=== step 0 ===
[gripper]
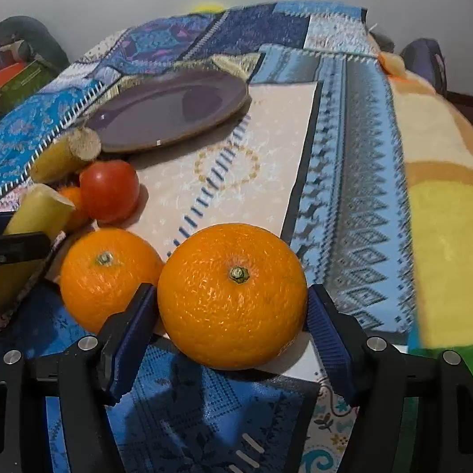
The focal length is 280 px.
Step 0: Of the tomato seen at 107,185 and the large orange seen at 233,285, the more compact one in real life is the tomato.
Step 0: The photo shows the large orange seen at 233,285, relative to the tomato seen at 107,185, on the right.
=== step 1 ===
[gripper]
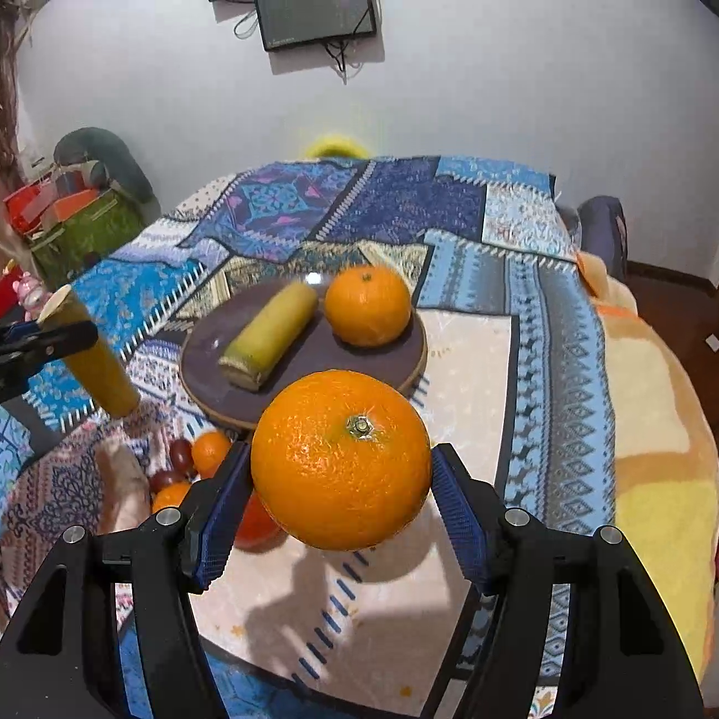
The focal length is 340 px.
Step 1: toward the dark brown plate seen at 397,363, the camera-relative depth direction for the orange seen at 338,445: farther
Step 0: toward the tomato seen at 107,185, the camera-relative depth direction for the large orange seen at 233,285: farther
